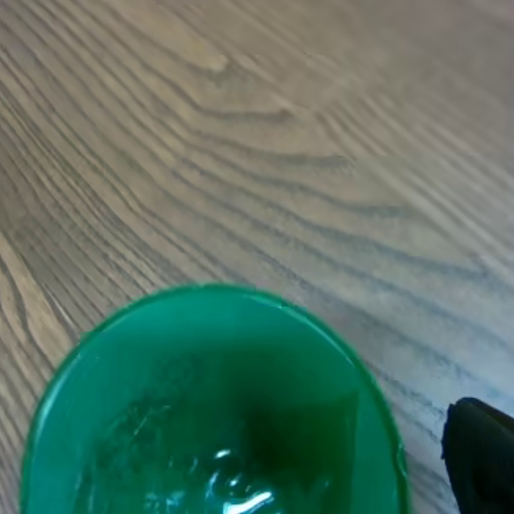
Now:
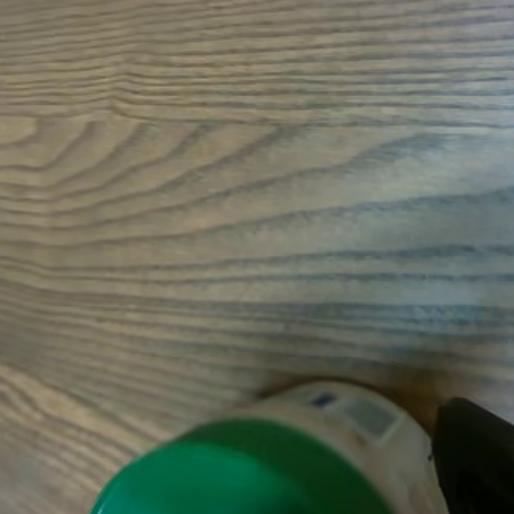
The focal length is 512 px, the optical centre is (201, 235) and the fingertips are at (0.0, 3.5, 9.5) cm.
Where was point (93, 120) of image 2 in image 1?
[291, 112]
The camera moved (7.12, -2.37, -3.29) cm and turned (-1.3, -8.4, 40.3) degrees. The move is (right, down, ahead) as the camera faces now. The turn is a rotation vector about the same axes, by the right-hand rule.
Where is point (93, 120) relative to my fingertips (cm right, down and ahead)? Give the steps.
Same point in image 1: (291, 112)
Lens distortion: small
With the camera's turn undone = (291, 112) rotated by (1.3, 8.4, -40.3) degrees = (256, 42)
Shift in x = 256 − 93 = 163 px
Pixels from centre = 256 − 201 = 55 px
Depth = (focal length × move right − pixels from centre × move ahead) / shift = (512 × 7.12 − 55 × (-3.29)) / 163 = (3645.44 − (-180.95)) / 163 = 3826.39 / 163 = 23.5 cm
Right of the camera = (x − centre x) × depth / focal length = (93 − 201) × 23.5 / 512 = -5.0 cm
Down from the camera = (y − centre y) × depth / focal length = (120 − 235) × 23.5 / 512 = -5.3 cm
From the fingertips = (right, down, depth) − fingertips = (-5.0, -5.3, 23.5) − (0.0, 3.5, 9.5) = (-5.0, -8.8, 14.0) cm
If I closed now, would that point be between the fingertips? no
